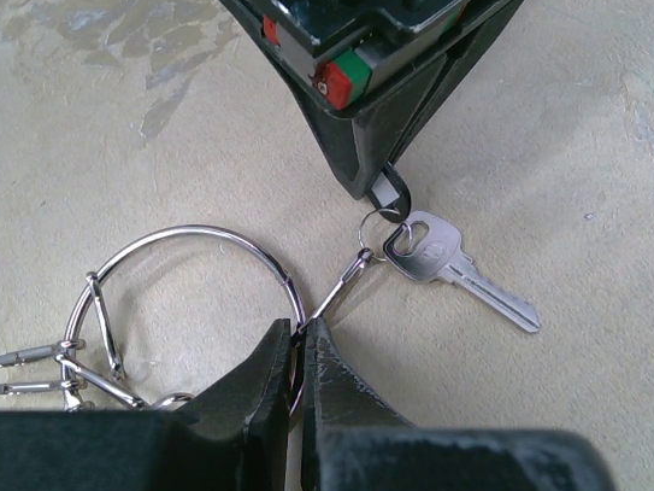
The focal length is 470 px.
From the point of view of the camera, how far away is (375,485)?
0.100 feet

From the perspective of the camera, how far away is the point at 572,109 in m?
0.17

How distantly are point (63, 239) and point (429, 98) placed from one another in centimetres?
15.7

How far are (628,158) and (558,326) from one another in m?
0.06

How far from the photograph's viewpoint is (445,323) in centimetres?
14.6

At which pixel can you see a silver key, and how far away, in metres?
(442, 261), 0.153 metres

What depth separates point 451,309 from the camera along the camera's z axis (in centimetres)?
14.7

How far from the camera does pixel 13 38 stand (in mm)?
252

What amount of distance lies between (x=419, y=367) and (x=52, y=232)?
158 millimetres

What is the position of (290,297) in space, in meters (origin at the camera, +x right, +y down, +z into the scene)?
(-0.012, 0.018, 0.159)

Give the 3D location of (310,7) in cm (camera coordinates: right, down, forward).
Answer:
(-0.2, -3.5, 6.9)

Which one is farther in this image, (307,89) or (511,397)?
(511,397)

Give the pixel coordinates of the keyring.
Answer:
(195, 233)

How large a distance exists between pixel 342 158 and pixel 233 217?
2.10 inches

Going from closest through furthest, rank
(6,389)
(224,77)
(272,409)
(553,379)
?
1. (272,409)
2. (553,379)
3. (6,389)
4. (224,77)

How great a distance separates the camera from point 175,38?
0.733 feet

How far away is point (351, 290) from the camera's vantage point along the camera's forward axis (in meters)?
0.16

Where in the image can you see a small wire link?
[346,281]

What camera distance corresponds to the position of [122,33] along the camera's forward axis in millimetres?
234

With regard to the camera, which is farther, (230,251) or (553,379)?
(230,251)
